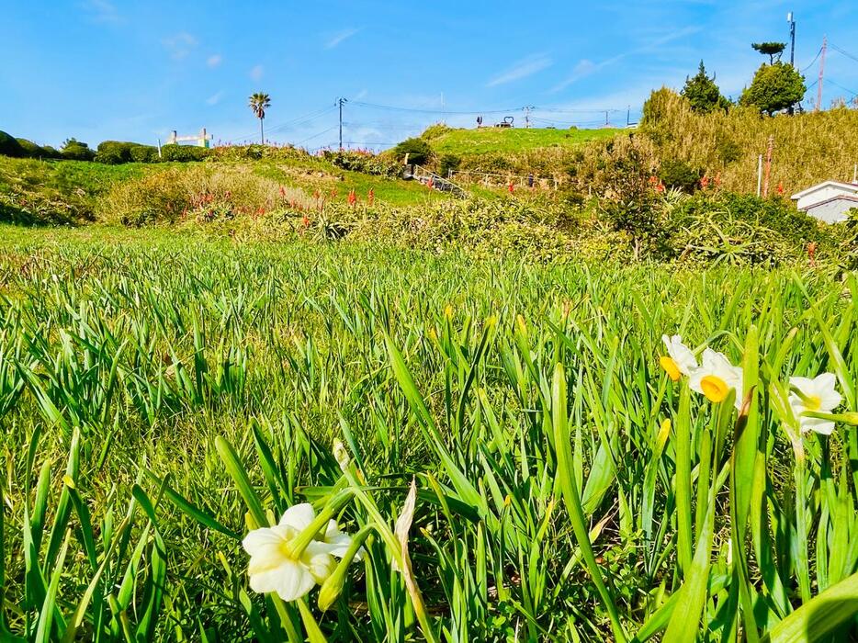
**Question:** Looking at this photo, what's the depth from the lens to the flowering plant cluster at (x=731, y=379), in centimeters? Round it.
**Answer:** It's roughly 49 cm from the lens.

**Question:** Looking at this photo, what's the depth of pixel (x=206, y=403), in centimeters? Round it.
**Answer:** It's roughly 57 cm from the lens.

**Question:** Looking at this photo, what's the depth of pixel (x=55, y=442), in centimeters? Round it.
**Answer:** It's roughly 55 cm from the lens.

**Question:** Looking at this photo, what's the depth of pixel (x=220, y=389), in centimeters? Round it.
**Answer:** It's roughly 57 cm from the lens.

